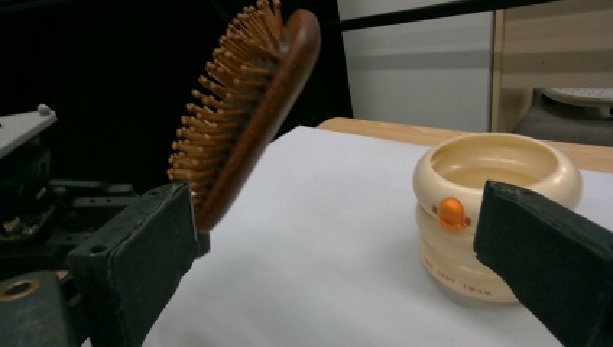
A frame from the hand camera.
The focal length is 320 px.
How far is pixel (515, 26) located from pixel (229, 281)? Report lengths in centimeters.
136 cm
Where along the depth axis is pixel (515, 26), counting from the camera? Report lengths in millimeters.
1149 mm
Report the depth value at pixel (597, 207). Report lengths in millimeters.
284 mm
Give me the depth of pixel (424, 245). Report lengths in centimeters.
26 cm
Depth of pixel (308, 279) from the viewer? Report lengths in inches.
12 in
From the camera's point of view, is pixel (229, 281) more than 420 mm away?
no
